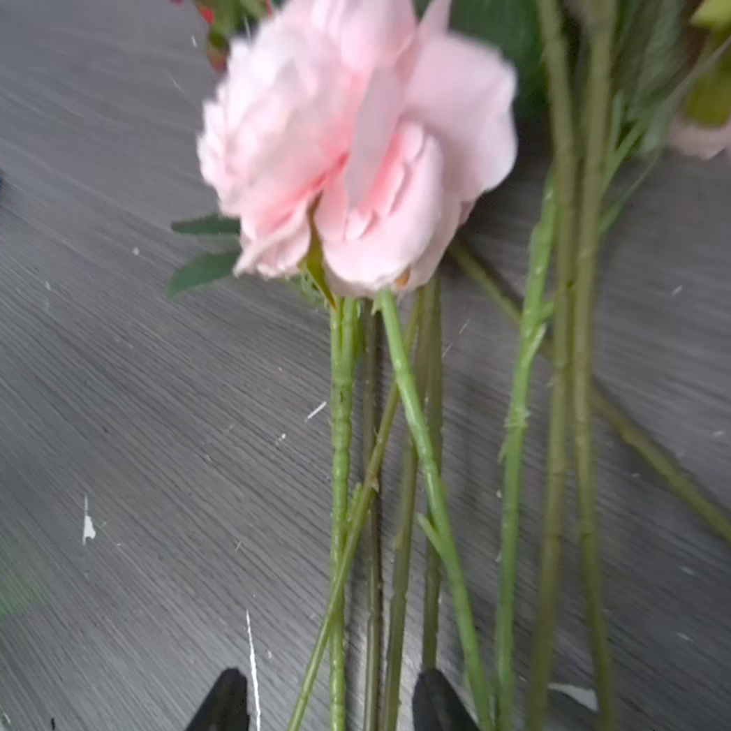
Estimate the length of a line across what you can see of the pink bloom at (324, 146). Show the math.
Physical size ~ 7.2 cm
Edge pixels: (197, 146), (516, 146)
Size in pixels = 516 - 197 = 319 px
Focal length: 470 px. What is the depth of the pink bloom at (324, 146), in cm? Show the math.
Depth = focal length * physical size / size in pixels = 470 * 7.2 / 319 = 10.6 cm
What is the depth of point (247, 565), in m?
0.18
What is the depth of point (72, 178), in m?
0.27
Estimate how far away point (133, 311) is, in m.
0.23
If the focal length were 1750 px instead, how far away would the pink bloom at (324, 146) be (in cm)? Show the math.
Depth = focal length * physical size / size in pixels = 1750 * 7.2 / 319 = 39.5 cm
